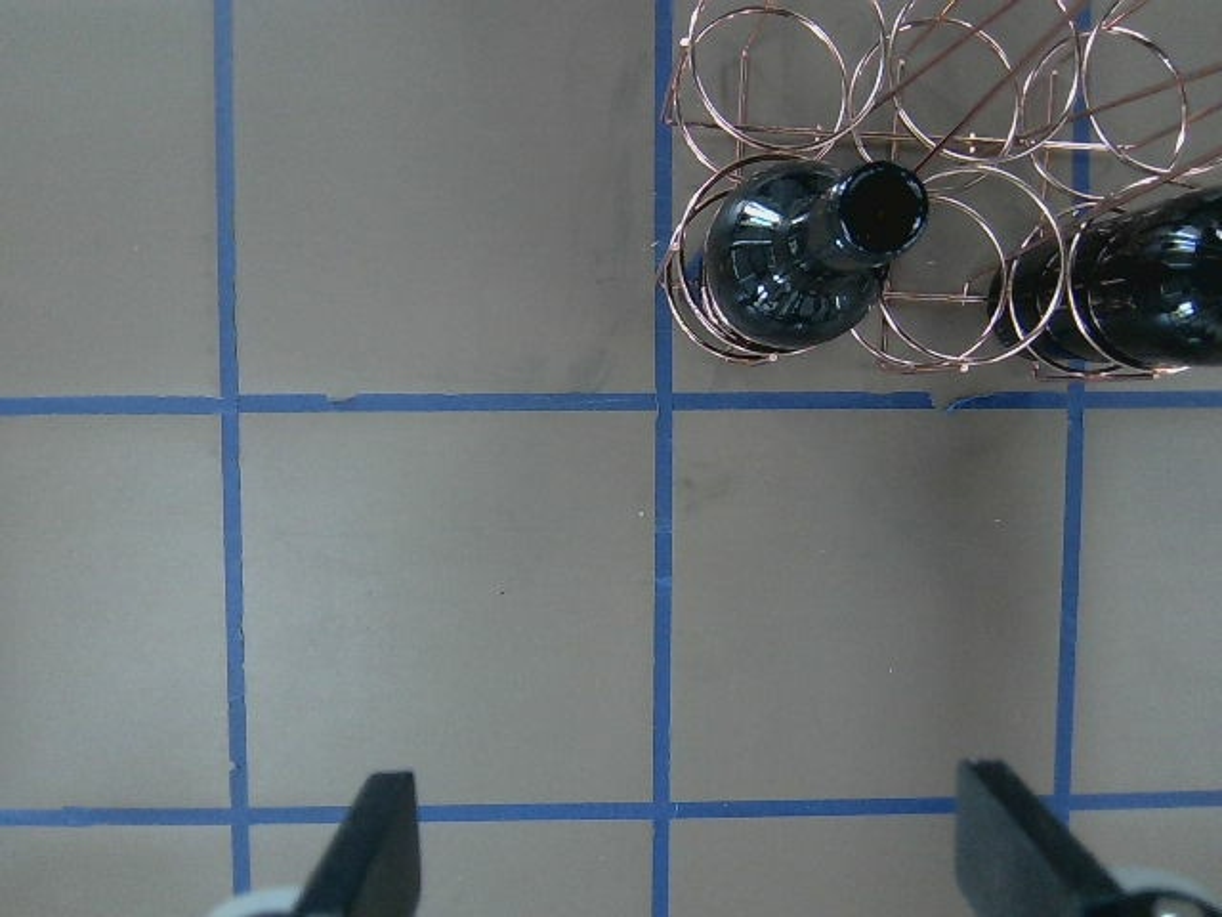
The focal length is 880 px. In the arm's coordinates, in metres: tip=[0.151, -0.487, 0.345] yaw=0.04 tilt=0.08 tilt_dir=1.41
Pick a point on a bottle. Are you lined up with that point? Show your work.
Bottle: pixel (804, 239)
Spot straight below the gripper: (629, 553)
Gap right in the image ≈ 0.055 m
Gap up in the image ≈ 0.129 m
Image right, in the arm's axes = (cos(yaw), sin(yaw)) = (cos(0.04), sin(0.04)) = (0.999, 0.040)
Image up, in the arm's axes = (-sin(yaw), cos(yaw)) = (-0.040, 0.999)
Move = gap right × image right + gap up × image up = 0.055 × (0.999, 0.040) + 0.129 × (-0.040, 0.999) = (0.050, 0.131) m
New position = tip + move = (0.151, -0.487) + (0.050, 0.131) = (0.201, -0.356) m
Length of the move = √(0.050² + 0.131²) = 0.140 m
Lined up (within 0.02 m)? 0.140 ≥ 0.02, so no
